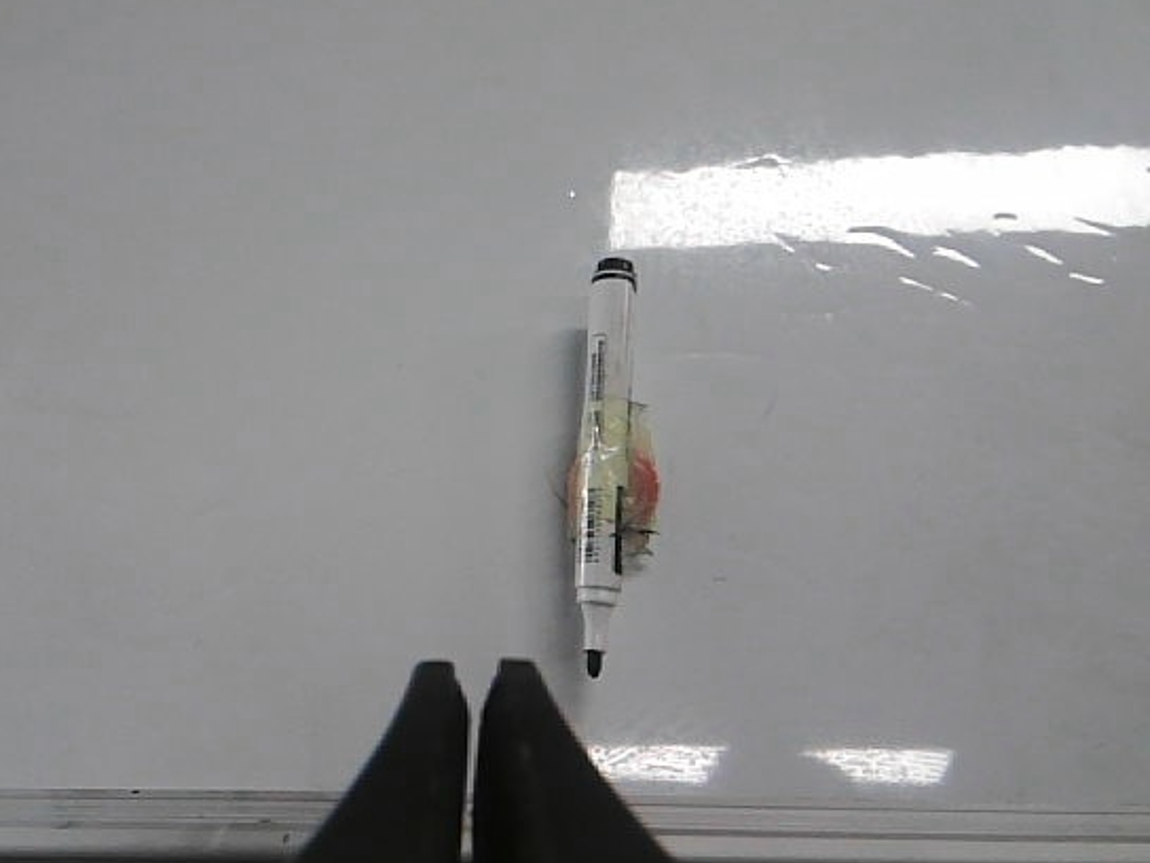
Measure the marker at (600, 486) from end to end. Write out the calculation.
Real size ≈ 13.8 cm
Opposite edges: (594, 675), (608, 259)
Size in the image = √((608 - 594)² + (675 - 259)²) = 416 px
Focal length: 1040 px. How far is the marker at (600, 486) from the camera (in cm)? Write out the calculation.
Distance from the camera = focal length · real size / size in the image = 1040 · 13.8 / 416 = 34.5 cm
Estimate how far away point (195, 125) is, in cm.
41.1
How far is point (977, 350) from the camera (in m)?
0.366
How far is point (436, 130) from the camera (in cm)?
40.8
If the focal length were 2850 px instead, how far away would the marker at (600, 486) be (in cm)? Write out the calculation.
Distance from the camera = focal length · real size / size in the image = 2850 · 13.8 / 416 = 94.5 cm
